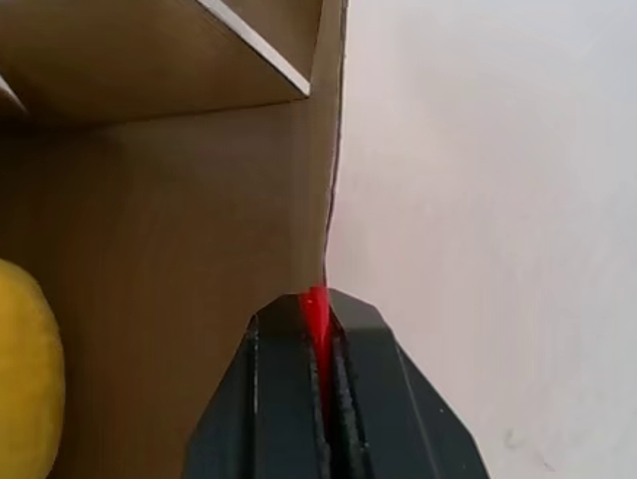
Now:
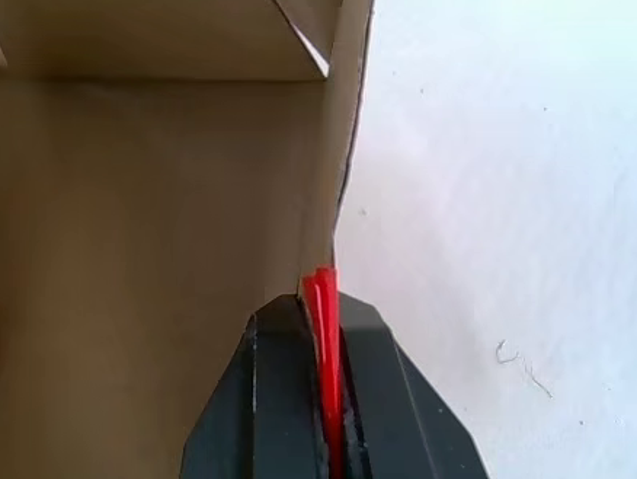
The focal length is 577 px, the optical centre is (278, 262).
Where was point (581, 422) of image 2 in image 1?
[587, 475]
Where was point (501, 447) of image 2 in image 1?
out of view
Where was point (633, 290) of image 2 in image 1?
[621, 353]
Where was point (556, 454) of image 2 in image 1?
out of view
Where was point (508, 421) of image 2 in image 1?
out of view
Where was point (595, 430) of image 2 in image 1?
out of view
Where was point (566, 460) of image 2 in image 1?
out of view
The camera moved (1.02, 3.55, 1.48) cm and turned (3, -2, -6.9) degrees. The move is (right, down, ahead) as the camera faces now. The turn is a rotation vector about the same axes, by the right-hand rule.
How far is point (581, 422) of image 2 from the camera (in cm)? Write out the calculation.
Match in image 1: (587, 475)
Lens distortion: small
Corrected for the turn = (587, 475) rotated by (-3, 2, 6.9) degrees = (590, 553)
Shift in y = 553 - 422 = 131 px
Pixels from centre = 553 - 262 = 291 px
Depth = (focal length · move down - pixels from centre · move ahead) / shift = (577 · 3.55 - 291 · 1.48) / 131 = (2048.35 - 430.68) / 131 = 1617.67 / 131 = 12.3 cm
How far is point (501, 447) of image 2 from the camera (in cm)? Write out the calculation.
Match in image 1: out of view, so can't triangulate
Depth ≈ 12.3 cm
